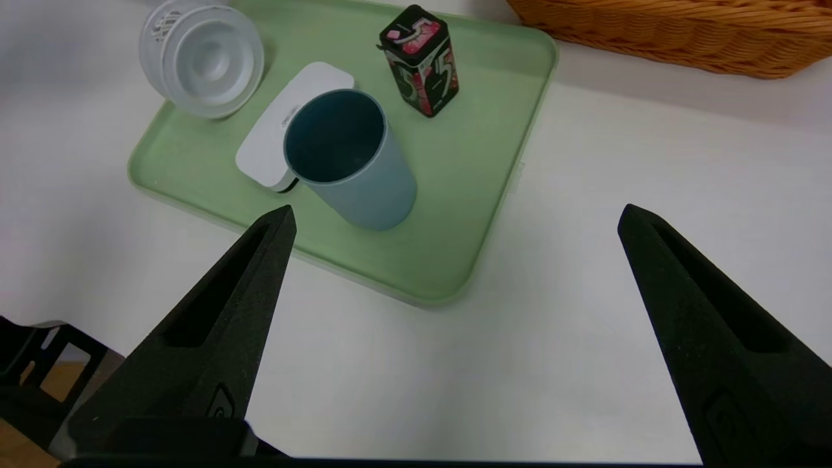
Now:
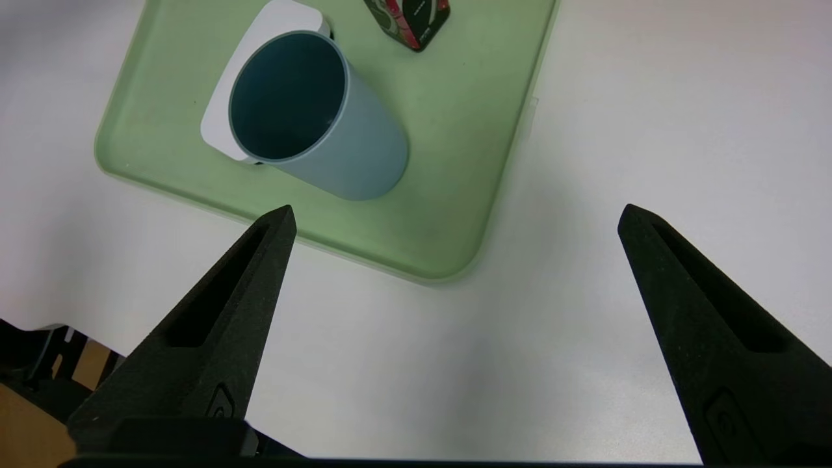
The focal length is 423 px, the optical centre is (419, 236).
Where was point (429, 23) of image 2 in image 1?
[442, 96]
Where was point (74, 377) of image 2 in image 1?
[42, 386]
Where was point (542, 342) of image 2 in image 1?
[517, 361]
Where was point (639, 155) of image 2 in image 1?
[602, 215]
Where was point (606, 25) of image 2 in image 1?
[580, 115]
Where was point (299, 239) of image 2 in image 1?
[310, 259]
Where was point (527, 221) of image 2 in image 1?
[510, 260]
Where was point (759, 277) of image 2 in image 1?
hidden
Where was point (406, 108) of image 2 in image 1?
[416, 160]
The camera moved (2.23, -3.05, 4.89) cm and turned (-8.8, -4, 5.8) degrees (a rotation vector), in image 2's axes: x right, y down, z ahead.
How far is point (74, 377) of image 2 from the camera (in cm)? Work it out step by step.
Match in image 1: (42, 386)
Lens distortion: small
Without the rotation = (42, 386) rotated by (8.8, 4, -5.8) degrees = (119, 342)
Parallax in x = 119 - 74 = 45 px
Pixels from centre = 119 - 419 = -300 px
Depth = (focal length × move right - pixels from centre × move ahead) / parallax = (423 × 2.23 - (-300) × 4.89) / 45 = (943.29 - (-1467)) / 45 = 2410.29 / 45 = 53.6 cm
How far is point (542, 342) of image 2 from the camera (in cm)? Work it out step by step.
Match in image 1: (517, 361)
Lens distortion: small
Without the rotation = (517, 361) rotated by (8.8, 4, -5.8) degrees = (554, 283)
Parallax in y = 283 - 342 = -59 px
Pixels from centre = 283 - 236 = 47 px
Depth = (focal length × move down - pixels from centre × move ahead) / parallax = (423 × (-3.05) - 47 × 4.89) / (-59) = (-1290.15 - 229.83) / (-59) = -1519.98 / (-59) = 25.8 cm
